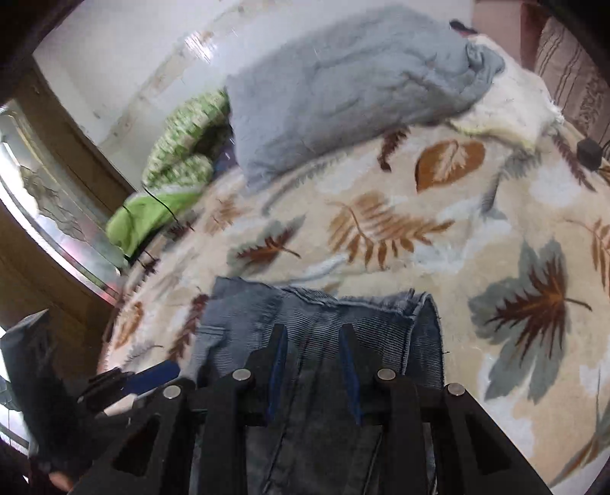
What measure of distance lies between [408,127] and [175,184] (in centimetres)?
61.8

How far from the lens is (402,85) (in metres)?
0.296

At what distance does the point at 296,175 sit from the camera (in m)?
0.464

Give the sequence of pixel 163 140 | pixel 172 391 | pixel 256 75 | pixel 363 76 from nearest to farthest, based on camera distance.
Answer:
pixel 172 391 → pixel 363 76 → pixel 256 75 → pixel 163 140

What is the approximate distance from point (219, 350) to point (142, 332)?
36.2cm

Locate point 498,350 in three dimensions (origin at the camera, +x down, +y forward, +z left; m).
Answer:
(0.065, 0.131, -0.150)

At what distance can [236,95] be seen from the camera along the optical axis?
47.1 centimetres

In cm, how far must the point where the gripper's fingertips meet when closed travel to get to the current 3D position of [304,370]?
2.7

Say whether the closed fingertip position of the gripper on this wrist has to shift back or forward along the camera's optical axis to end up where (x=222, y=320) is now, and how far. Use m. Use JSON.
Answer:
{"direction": "forward", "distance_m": 0.081}

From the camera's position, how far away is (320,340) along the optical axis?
0.139 m

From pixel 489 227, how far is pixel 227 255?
15.41 inches

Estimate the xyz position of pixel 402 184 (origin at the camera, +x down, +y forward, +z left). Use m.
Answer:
(-0.122, 0.304, -0.136)

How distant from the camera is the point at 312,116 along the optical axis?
38.1 centimetres

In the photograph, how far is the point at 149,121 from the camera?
0.758 metres

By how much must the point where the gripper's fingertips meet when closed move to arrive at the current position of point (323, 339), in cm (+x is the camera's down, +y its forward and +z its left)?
(0.7, 1.0, -0.8)

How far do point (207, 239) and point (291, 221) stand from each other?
21.8 centimetres

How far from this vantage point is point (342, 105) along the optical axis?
35.4 centimetres

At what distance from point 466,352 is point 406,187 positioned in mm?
237

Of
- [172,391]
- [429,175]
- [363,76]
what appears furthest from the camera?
[363,76]

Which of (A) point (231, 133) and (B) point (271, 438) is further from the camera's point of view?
(A) point (231, 133)

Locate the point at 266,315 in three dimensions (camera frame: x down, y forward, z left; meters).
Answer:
(0.036, 0.177, 0.033)

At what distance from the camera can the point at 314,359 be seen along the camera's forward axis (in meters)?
0.134

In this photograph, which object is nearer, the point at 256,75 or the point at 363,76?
the point at 363,76

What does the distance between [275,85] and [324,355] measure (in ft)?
1.849

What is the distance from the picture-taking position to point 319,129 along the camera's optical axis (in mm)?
394

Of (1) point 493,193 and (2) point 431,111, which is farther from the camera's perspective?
(2) point 431,111

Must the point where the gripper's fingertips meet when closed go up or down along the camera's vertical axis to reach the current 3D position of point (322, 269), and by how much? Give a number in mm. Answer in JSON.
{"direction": "up", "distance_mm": 35}
